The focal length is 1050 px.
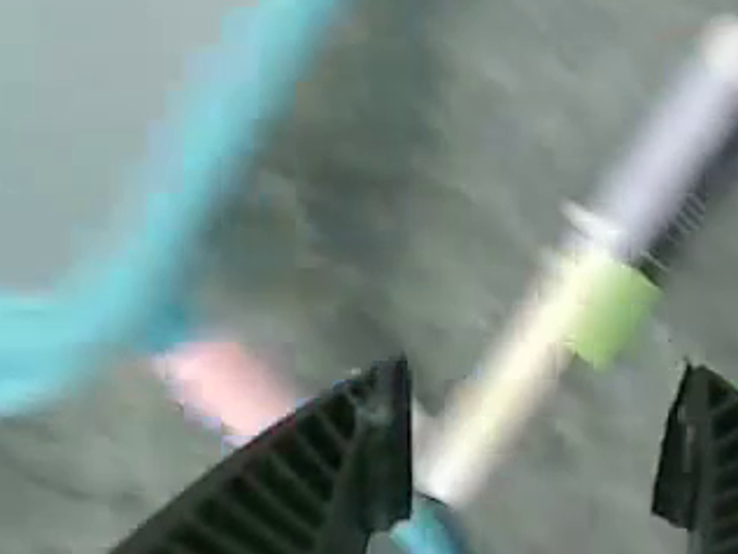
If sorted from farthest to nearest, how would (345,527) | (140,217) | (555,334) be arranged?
(555,334) > (140,217) > (345,527)

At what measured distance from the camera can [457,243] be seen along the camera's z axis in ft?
0.874

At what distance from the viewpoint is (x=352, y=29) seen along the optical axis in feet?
0.901

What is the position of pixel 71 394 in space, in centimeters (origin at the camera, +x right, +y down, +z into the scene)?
(-7.2, 2.9, 27.2)

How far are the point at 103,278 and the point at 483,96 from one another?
0.116 meters

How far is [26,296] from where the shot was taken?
194 mm

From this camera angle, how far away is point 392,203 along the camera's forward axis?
0.882ft

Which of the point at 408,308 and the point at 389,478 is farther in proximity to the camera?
the point at 408,308

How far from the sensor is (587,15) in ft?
0.886

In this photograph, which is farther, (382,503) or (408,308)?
(408,308)

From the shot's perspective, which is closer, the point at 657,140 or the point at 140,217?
the point at 140,217

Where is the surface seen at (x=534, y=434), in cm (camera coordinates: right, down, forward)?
(4.1, 3.9, 26.1)

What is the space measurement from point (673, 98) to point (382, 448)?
17.9 cm

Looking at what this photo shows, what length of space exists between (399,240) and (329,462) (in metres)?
0.155

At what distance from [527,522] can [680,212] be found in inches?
3.44

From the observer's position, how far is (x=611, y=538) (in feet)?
0.845

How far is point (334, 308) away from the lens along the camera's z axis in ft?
0.877

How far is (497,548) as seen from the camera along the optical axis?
25.9 centimetres

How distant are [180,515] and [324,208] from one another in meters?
0.172

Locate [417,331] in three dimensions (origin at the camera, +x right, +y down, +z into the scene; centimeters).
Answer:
(1.2, 1.4, 26.5)

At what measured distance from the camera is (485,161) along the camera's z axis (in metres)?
0.268

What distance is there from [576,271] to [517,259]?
0.015 m

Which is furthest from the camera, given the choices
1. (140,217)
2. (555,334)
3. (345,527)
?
(555,334)
